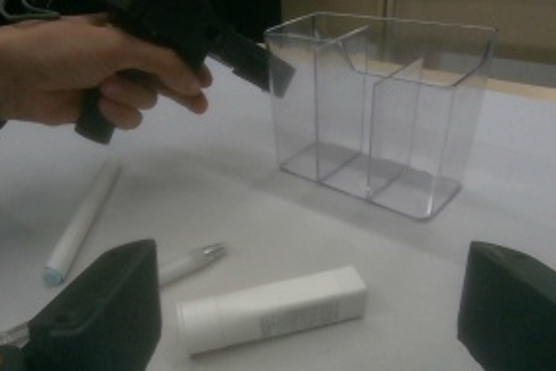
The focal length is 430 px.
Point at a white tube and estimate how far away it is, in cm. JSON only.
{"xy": [281, 309], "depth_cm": 19.5}
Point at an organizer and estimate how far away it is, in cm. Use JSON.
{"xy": [376, 105], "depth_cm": 24.6}
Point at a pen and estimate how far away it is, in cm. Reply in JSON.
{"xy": [199, 258], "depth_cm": 25.3}
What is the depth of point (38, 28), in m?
0.25
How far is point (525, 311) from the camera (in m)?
0.08
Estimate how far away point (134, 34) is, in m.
0.26
